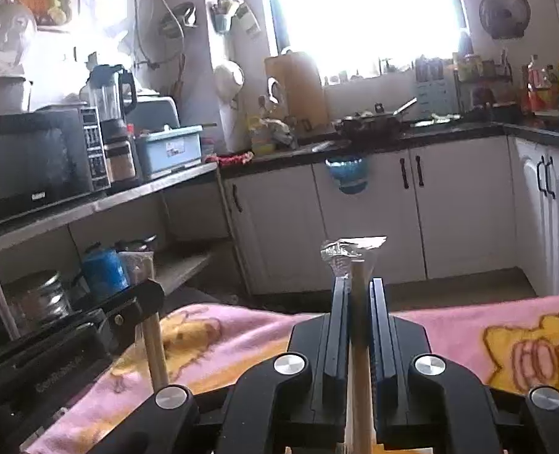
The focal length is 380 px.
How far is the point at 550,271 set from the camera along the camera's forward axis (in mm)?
992

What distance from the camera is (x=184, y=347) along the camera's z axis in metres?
0.557

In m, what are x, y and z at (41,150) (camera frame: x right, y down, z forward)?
(-0.669, -0.187, 0.881)

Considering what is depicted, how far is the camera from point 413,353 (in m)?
0.084

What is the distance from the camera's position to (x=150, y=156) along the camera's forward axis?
4.518 ft

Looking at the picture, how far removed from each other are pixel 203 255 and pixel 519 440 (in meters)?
1.573

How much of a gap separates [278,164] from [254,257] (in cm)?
46.4

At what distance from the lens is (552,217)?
917 millimetres

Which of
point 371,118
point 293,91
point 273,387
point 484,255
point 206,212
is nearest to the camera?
point 273,387

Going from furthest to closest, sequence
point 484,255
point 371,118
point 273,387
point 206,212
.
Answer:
point 206,212, point 371,118, point 484,255, point 273,387

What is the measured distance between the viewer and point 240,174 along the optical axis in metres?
1.710

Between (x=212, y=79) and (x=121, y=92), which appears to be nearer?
(x=121, y=92)

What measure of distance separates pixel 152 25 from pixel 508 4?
1924mm

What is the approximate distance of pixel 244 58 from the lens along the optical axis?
82.22 inches

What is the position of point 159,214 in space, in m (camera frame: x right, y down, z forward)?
(-0.618, -0.056, 1.873)

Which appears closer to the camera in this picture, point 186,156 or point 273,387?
point 273,387

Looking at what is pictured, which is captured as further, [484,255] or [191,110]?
[191,110]

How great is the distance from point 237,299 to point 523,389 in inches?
49.74

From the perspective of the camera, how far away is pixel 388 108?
1935 mm

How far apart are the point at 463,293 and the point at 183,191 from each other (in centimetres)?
137.3

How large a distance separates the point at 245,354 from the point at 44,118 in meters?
0.861

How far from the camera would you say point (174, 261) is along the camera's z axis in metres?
1.583

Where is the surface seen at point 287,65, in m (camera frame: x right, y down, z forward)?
(0.022, -0.911, 2.024)
